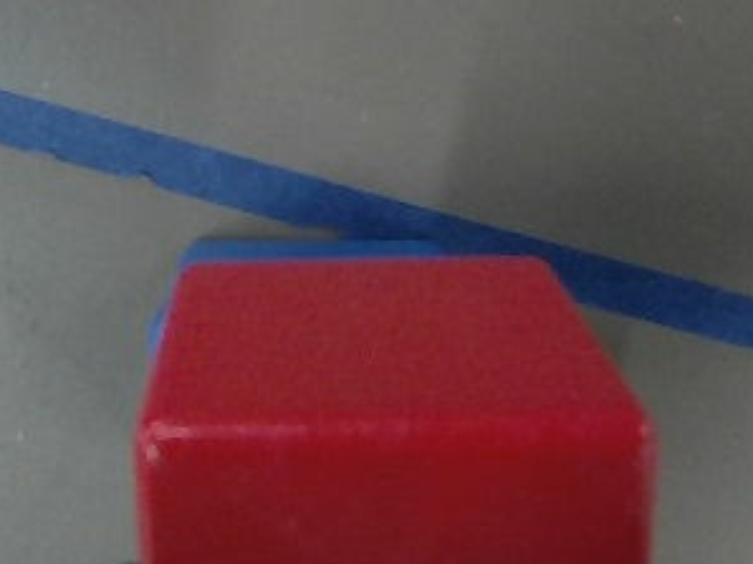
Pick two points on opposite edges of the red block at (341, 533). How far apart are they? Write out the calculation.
Actual span: about 5.2 cm
Endpoints: (142, 533), (648, 533)
Span in the image = 648 - 142 = 506 px
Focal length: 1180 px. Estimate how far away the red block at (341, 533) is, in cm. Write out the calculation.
Distance = focal length * actual span / span in the image = 1180 * 5.2 / 506 = 12.1 cm
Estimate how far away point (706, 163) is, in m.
0.217
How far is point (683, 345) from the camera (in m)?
0.224
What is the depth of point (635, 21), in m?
0.212
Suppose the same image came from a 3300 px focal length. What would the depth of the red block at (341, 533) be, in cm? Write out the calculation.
Distance = focal length * actual span / span in the image = 3300 * 5.2 / 506 = 33.9 cm
